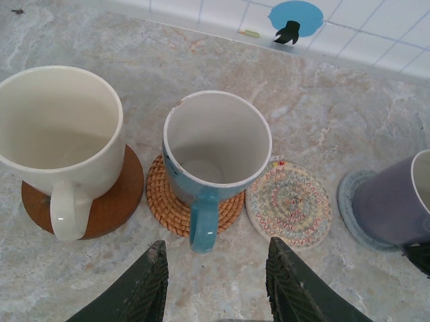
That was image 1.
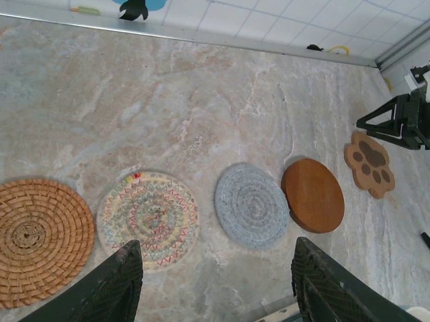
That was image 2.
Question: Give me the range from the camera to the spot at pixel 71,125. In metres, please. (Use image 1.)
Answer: About 0.225m from the camera.

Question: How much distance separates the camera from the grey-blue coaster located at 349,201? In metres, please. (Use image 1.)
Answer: Maybe 0.326m.

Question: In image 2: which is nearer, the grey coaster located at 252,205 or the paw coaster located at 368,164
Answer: the grey coaster

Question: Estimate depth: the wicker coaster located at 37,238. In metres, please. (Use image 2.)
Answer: Maybe 0.229m.

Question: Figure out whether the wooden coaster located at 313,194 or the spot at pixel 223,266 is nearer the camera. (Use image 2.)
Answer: That's the spot at pixel 223,266.

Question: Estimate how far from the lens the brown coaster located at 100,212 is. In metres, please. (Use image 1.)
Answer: Looks like 0.245m.

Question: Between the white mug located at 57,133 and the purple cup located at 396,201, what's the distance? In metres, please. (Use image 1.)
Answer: They're about 0.325m apart.

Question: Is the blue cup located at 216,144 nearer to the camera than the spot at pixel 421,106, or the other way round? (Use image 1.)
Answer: Pretty sure it's the blue cup located at 216,144.

